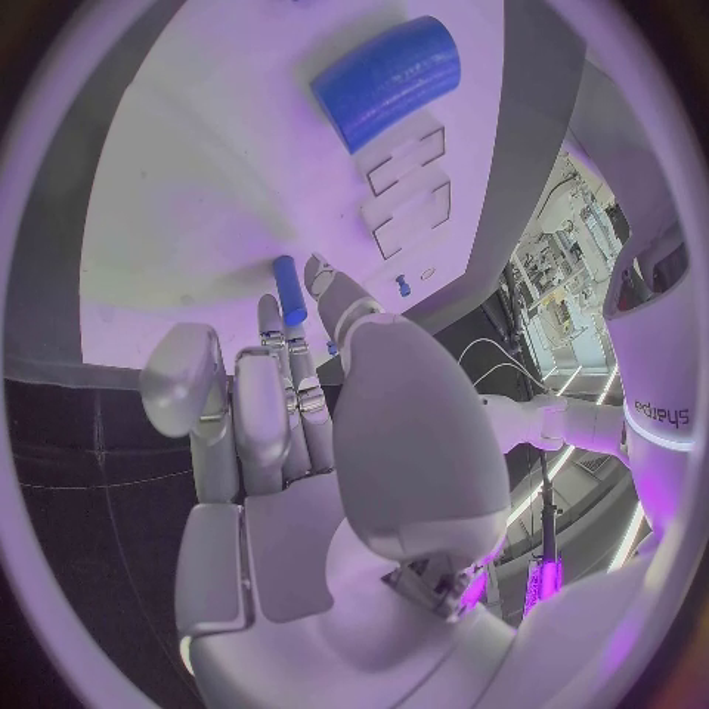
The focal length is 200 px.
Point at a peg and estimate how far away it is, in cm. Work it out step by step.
Pixel: (288, 290)
Edges: (282, 255), (297, 326)
Size in pixels = √((297 − 282)² + (326 − 255)²) = 73 px
Actual size ≈ 4.7 cm
Distance from the camera = focal length × actual size / size in pixels = 200 × 4.7 / 73 = 12.9 cm
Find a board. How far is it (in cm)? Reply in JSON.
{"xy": [192, 194], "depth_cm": 7.5}
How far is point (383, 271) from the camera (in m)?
0.215
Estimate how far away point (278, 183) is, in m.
0.096
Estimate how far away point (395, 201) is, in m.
0.122
